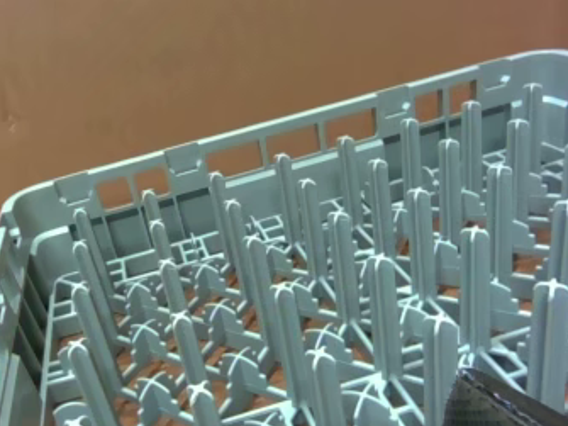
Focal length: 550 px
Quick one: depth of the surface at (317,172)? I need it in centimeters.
48 centimeters

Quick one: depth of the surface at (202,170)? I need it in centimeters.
46 centimeters

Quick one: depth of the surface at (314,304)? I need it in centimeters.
38 centimeters

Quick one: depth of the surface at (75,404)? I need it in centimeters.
30 centimeters

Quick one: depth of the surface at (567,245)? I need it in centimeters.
34 centimeters

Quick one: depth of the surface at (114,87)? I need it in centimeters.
55 centimeters

